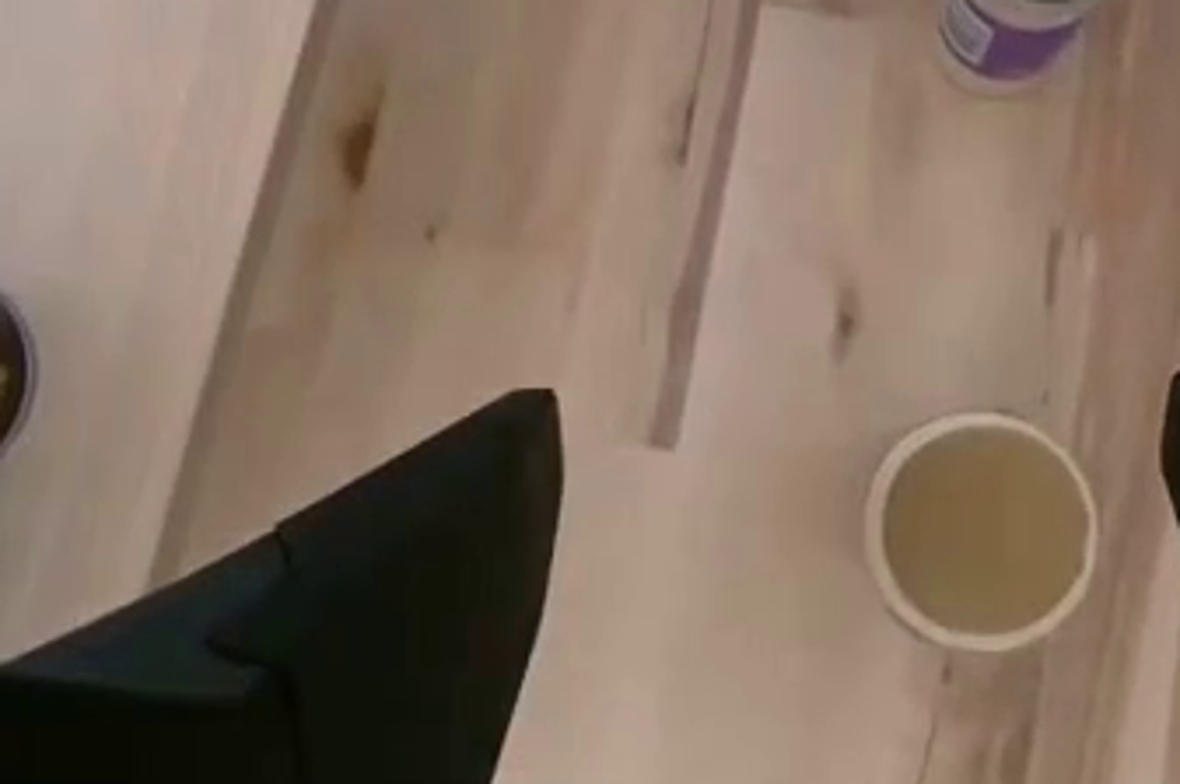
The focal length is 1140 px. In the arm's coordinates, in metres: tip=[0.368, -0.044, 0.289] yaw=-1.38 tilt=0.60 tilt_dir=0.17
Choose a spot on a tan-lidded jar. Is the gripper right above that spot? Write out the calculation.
Tan-lidded jar: at (985, 530)
Where the gripper would land: (780, 507)
Offset right in the image: about 0.047 m
Offset up in the image: about -0.008 m
Image right, in the arm's axes = (cos(yaw), sin(yaw)) = (cos(-1.38), sin(-1.38)) = (0.190, -0.982)
Image up, in the arm's axes = (-sin(yaw), cos(yaw)) = (0.982, 0.190)
Move = offset right * image right + offset up * image up = 0.047 * (0.190, -0.982) + (-0.008) * (0.982, 0.190) = (0.001, -0.048) m
Target = tip + move = (0.368, -0.044) + (0.001, -0.048) = (0.369, -0.092) m
Distance to move = sqrt(0.001^2 + (-0.048)^2) = 0.048 m
Lined up (within 0.02 m)? 0.048 >= 0.02, so no
